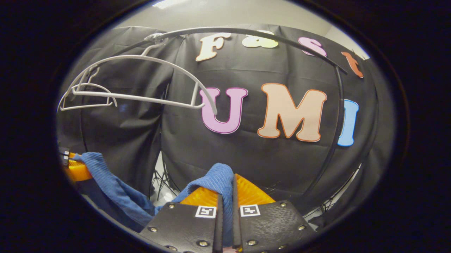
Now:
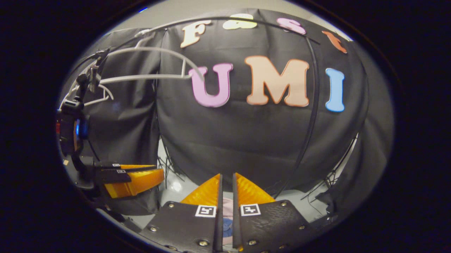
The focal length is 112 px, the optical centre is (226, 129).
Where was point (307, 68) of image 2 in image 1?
[324, 99]
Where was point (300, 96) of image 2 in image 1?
[312, 131]
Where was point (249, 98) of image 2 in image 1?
[260, 131]
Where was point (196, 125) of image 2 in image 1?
[199, 149]
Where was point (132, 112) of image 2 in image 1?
[135, 122]
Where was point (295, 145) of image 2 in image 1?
[298, 179]
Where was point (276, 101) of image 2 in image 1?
[288, 135]
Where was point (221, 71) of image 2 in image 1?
[234, 96]
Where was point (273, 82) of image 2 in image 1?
[287, 115]
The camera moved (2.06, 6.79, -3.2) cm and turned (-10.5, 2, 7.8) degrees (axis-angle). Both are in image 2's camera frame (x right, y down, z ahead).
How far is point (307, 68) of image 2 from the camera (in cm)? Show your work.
Same point in image 1: (324, 99)
Lens distortion: too large to triangulate
Depth by eye ≈ 38.9 cm
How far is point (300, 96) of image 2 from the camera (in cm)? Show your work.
Same point in image 1: (312, 131)
Lens distortion: too large to triangulate
Depth by eye ≈ 48.6 cm
